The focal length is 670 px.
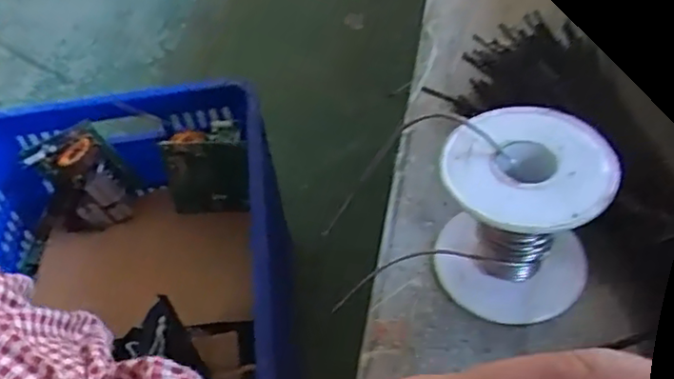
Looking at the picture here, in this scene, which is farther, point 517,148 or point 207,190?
point 207,190

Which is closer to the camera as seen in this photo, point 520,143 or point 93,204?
point 520,143

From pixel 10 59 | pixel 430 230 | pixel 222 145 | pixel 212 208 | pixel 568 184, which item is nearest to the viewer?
pixel 568 184

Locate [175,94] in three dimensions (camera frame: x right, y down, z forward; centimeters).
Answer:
(-22.6, -13.2, 93.5)

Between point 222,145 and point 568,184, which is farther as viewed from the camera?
point 222,145

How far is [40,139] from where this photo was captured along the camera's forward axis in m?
1.01

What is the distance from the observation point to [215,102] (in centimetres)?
94.6

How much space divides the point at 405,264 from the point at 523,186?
0.07 metres

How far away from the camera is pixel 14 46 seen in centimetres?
159.9

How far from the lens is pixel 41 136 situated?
100.4 cm

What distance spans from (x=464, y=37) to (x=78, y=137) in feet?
2.49

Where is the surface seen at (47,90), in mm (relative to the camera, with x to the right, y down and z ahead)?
(-692, -235, 1598)

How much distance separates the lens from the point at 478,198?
24.0 cm

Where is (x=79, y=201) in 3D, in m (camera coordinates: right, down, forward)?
(-0.405, 0.019, 1.053)

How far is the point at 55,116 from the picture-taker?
98.4cm

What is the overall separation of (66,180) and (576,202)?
96.2 cm

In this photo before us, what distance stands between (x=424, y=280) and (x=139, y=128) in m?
0.76

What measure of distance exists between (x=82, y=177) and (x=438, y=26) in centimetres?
79.4

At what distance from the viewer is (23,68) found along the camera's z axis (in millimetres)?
1582

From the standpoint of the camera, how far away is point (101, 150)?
1010 mm

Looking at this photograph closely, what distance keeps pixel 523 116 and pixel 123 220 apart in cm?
88.0

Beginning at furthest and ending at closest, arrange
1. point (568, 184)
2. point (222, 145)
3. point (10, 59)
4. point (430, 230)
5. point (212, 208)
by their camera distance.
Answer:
point (10, 59) > point (212, 208) > point (222, 145) > point (430, 230) > point (568, 184)

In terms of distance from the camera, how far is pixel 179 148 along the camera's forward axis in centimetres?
94.9
